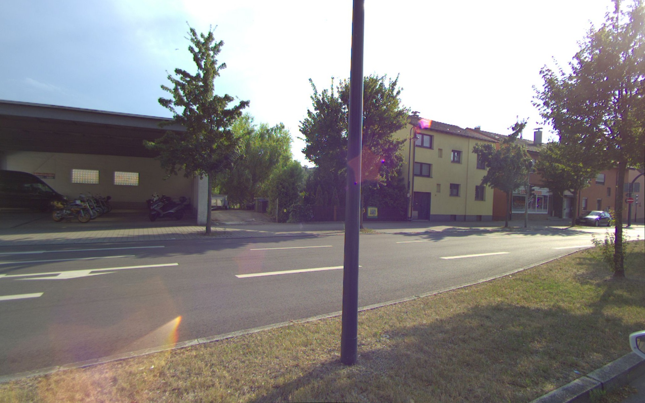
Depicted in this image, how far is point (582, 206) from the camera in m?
40.2

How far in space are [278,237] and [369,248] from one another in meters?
4.08

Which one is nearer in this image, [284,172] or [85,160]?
[284,172]

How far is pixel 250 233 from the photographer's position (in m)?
14.3

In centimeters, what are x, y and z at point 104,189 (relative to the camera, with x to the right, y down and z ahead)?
(-2093, -127, 3148)

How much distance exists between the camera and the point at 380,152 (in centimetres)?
1849

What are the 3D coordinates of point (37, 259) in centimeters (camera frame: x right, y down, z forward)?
(-666, 123, 765)

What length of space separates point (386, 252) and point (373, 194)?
1441cm

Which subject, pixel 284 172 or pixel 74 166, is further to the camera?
pixel 74 166

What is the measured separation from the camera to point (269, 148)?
28026 millimetres

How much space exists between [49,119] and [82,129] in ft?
4.80

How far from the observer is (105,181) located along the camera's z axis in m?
31.5

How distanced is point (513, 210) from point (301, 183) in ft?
71.7

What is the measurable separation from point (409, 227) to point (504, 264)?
36.9 ft

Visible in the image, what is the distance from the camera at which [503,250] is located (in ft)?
34.9

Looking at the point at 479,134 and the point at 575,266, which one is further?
the point at 479,134

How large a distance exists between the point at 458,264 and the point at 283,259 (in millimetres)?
4373

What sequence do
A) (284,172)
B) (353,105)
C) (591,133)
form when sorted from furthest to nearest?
(284,172) > (591,133) > (353,105)

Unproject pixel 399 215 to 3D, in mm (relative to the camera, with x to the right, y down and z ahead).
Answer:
(5863, 866, 26081)

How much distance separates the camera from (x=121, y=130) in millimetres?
18911

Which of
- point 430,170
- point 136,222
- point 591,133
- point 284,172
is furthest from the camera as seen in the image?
point 430,170

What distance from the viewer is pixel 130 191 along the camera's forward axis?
32.4m

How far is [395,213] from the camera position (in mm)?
25178
